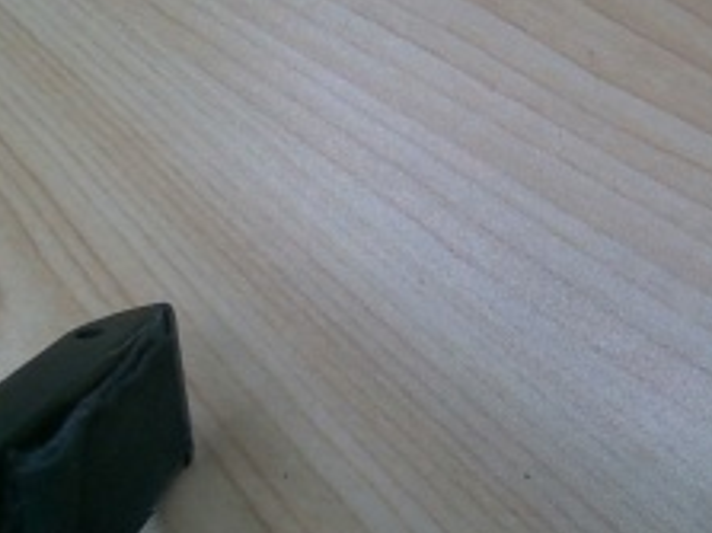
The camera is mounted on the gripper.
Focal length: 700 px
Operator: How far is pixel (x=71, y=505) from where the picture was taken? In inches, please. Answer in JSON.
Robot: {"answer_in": 2.6}
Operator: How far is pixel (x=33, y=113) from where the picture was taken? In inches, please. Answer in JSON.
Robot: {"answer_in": 5.3}
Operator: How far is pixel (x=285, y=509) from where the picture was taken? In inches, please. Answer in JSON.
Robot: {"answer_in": 3.8}
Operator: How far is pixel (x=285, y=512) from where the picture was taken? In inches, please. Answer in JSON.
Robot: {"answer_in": 3.8}
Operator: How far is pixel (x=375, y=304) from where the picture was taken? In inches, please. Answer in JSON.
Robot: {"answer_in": 4.3}
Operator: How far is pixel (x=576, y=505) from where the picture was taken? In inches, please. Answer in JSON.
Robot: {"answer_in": 3.6}
